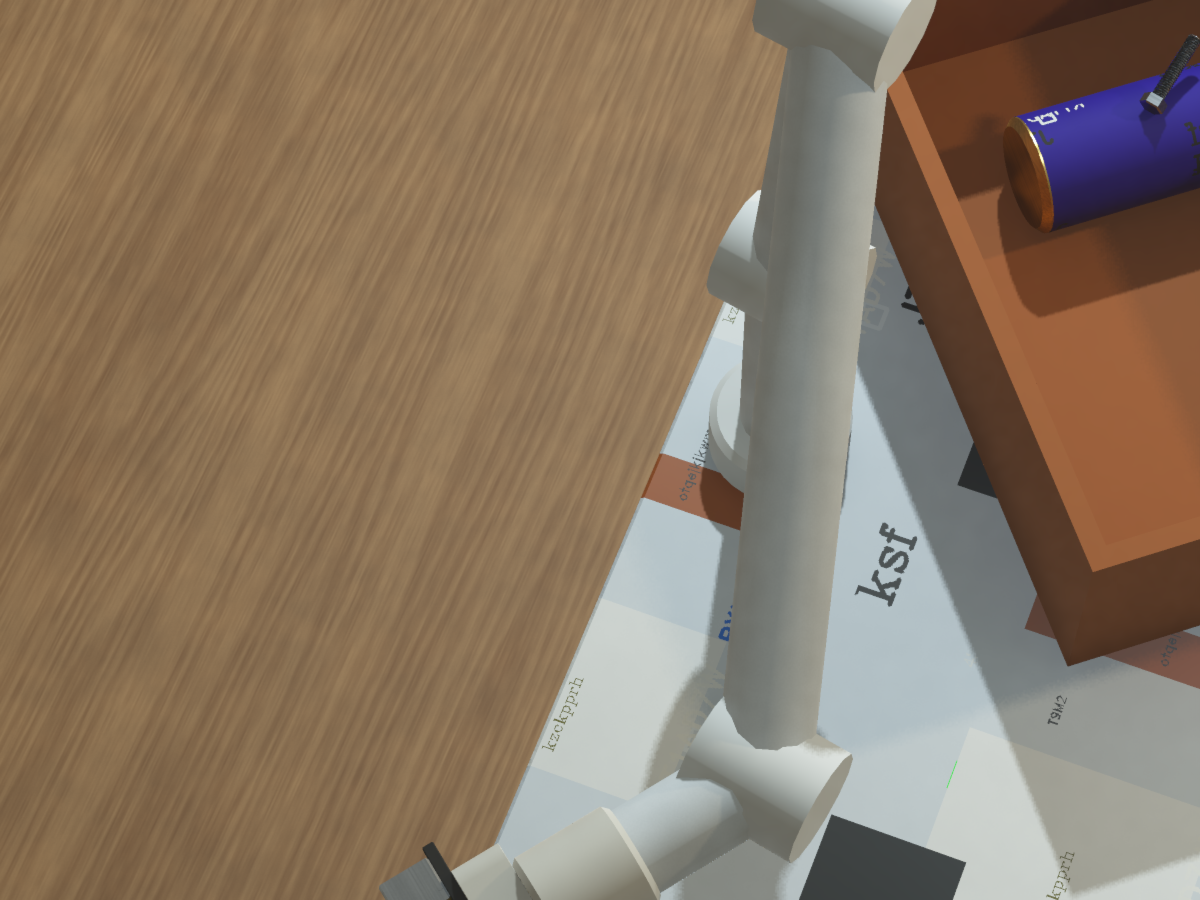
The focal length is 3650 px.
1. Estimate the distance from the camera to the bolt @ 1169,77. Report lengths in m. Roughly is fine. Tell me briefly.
Roughly 2.0 m.
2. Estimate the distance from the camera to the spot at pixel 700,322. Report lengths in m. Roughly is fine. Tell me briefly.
Roughly 2.8 m.
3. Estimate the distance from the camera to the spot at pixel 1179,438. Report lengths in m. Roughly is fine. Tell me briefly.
Roughly 2.0 m.
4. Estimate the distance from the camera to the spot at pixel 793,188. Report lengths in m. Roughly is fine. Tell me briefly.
Roughly 1.6 m.
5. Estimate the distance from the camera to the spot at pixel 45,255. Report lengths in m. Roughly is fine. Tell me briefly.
Roughly 2.9 m.
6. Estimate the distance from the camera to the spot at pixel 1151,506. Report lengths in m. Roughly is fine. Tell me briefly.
Roughly 1.9 m.
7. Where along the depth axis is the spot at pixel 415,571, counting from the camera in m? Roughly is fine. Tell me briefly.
It's 2.8 m away.
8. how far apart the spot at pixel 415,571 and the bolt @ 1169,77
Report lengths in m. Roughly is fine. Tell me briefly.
Around 0.9 m, point to point.
